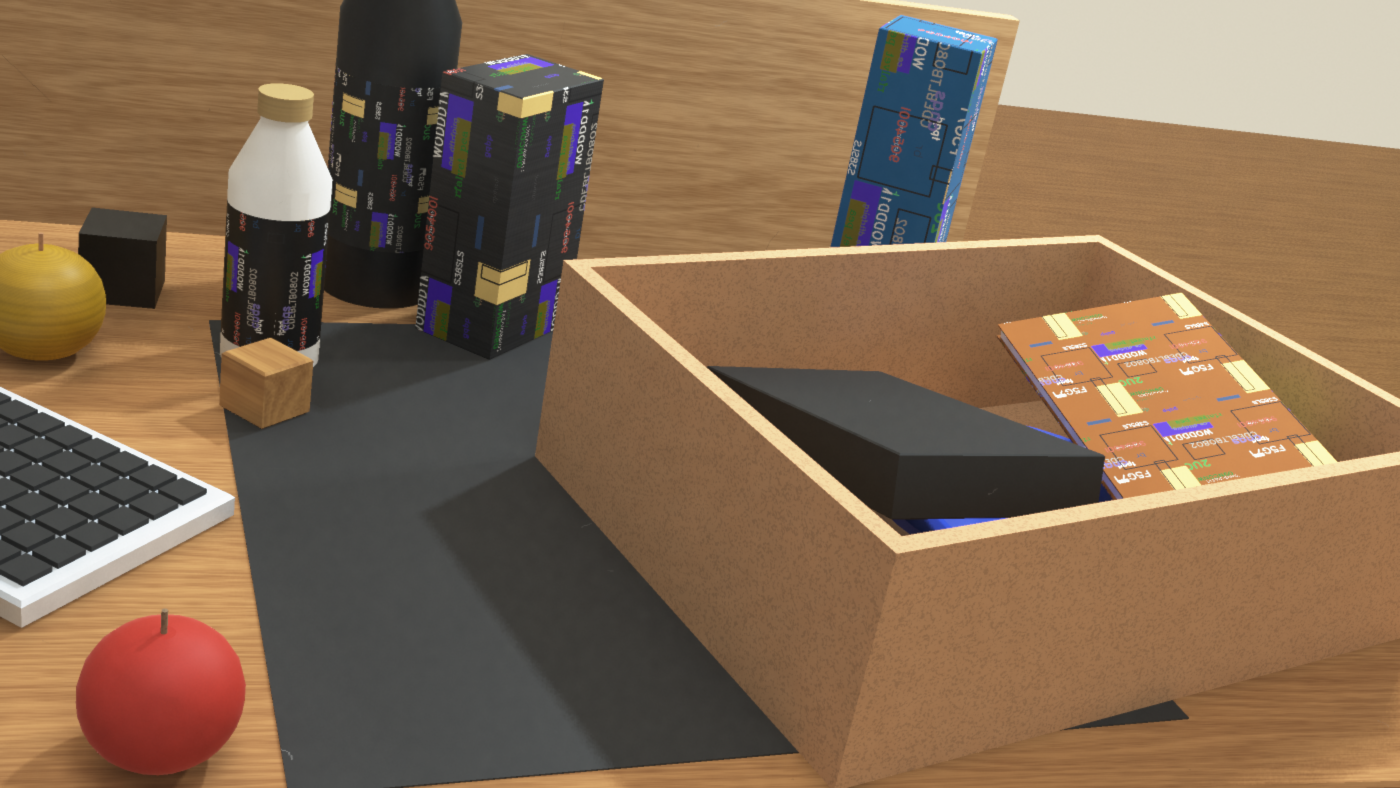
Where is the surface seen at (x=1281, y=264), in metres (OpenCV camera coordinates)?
(1.717, -0.382, 4.695)

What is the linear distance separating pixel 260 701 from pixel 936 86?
0.654m

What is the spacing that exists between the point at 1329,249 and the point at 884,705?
4.687 meters

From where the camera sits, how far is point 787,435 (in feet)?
2.567

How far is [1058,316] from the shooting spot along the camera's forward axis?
940mm

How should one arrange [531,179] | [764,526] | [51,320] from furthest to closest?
[531,179] > [51,320] > [764,526]

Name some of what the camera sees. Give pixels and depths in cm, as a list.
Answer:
- block (265, 382): 86.1 cm

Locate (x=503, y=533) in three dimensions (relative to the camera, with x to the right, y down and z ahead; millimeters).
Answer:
(-101, 72, 821)

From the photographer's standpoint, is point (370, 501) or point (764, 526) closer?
point (764, 526)

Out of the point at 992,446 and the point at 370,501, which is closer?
the point at 992,446

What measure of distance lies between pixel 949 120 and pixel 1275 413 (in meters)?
0.348

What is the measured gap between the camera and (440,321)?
3.325 ft

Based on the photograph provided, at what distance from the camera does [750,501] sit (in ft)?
2.347

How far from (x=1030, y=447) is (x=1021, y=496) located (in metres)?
0.027

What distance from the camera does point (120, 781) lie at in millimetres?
612

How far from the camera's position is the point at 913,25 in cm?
112.8

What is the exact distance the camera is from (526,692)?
704mm

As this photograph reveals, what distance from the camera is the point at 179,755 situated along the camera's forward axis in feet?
1.959
